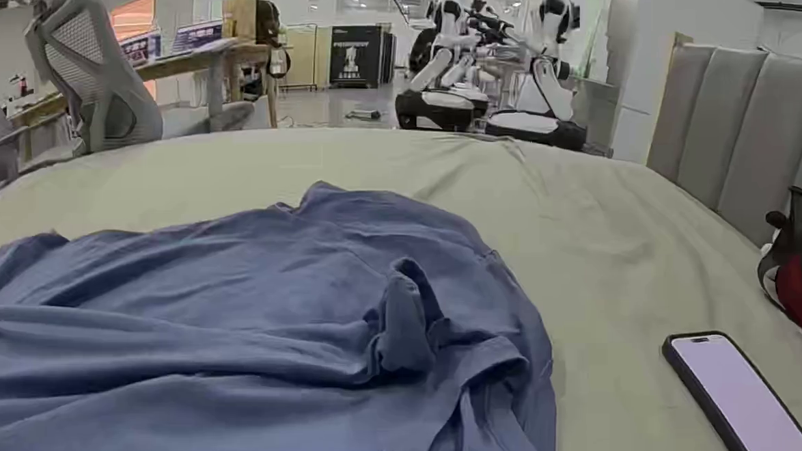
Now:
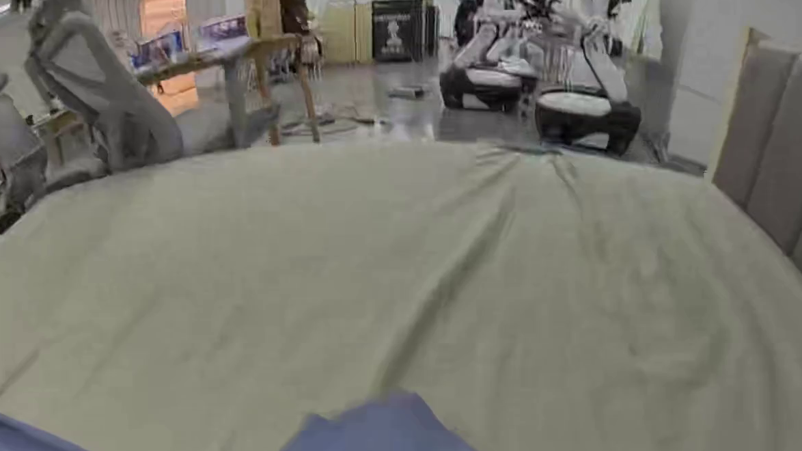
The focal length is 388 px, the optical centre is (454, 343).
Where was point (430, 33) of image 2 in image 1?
[387, 60]
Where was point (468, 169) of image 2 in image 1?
[424, 145]
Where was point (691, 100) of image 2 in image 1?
[634, 119]
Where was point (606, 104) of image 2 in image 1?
[553, 122]
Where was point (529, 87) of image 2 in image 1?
[480, 110]
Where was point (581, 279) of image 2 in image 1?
[527, 203]
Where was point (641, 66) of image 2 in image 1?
[587, 89]
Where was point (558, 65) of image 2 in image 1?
[508, 90]
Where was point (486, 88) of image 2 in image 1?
[439, 110]
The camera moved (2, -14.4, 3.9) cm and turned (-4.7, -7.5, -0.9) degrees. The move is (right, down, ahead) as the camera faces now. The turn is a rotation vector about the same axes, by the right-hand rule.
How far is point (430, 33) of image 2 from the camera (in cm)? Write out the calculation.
Match in image 1: (387, 60)
Lens distortion: too large to triangulate
Depth ≈ 526.1 cm
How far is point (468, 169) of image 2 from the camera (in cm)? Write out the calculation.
Match in image 1: (424, 145)
Lens distortion: too large to triangulate
Depth ≈ 61.0 cm
